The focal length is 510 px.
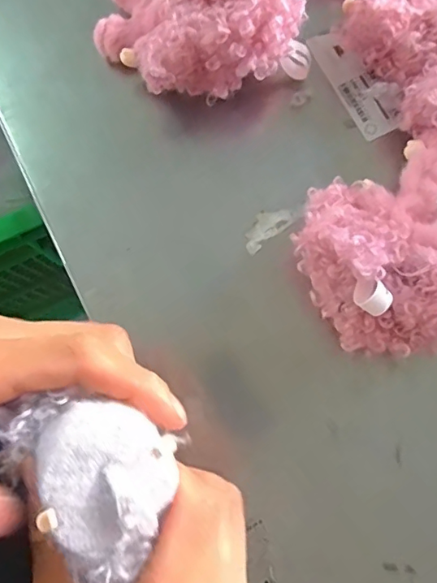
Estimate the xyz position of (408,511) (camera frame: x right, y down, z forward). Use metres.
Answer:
(0.100, 0.116, 0.280)

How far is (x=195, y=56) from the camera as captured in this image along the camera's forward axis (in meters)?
0.273

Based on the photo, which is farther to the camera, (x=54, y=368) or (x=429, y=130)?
(x=429, y=130)

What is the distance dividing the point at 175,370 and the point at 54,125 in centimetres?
17.3

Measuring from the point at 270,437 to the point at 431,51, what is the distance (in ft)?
0.772

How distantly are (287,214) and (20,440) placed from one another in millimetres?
194

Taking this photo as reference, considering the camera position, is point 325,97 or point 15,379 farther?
point 325,97

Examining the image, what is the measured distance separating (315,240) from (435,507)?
15.5cm

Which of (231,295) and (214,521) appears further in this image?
(231,295)

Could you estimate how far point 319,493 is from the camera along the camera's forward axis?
0.284m

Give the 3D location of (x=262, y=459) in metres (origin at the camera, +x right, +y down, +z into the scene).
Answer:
(0.024, 0.093, 0.290)

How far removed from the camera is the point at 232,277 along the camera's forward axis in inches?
11.98

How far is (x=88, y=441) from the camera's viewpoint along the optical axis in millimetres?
177

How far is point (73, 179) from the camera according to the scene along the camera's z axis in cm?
31.0

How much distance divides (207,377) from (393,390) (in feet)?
0.339

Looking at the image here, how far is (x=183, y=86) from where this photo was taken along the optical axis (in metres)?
0.287

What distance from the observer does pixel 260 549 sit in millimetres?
279

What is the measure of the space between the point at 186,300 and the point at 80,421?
0.437ft

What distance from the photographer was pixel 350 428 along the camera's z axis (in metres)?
0.288

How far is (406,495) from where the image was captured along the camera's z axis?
0.281 metres

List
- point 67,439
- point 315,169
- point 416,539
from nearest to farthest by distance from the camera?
1. point 67,439
2. point 416,539
3. point 315,169

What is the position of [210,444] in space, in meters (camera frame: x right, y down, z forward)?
(-0.005, 0.086, 0.293)

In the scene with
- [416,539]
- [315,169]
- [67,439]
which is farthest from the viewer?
[315,169]
